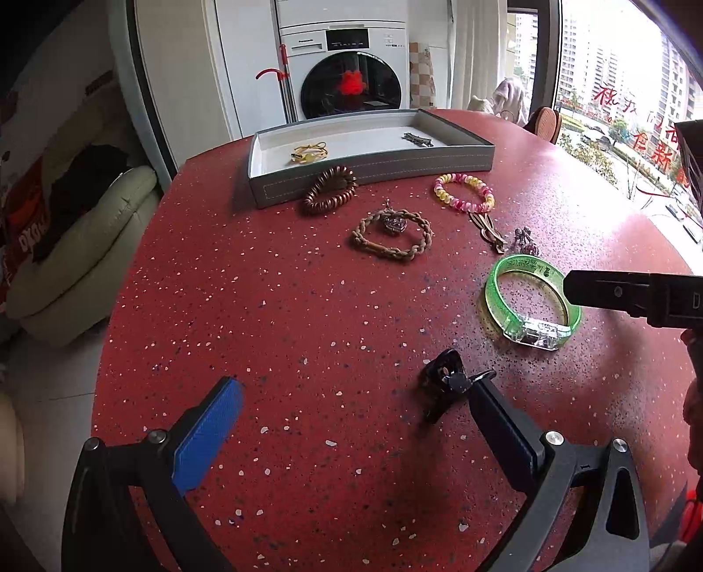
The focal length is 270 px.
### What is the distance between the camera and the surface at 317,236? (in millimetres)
220

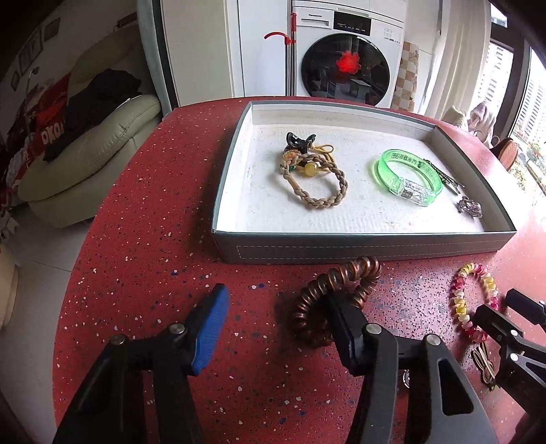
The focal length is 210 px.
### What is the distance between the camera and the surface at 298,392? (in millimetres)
93

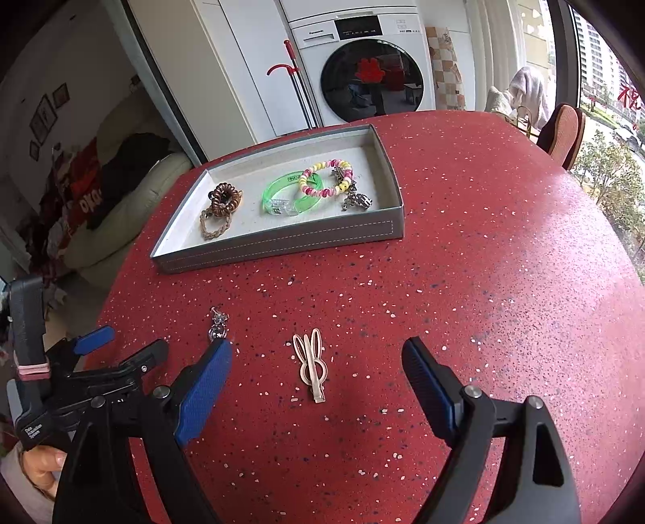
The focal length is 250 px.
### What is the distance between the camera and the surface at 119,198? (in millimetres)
911

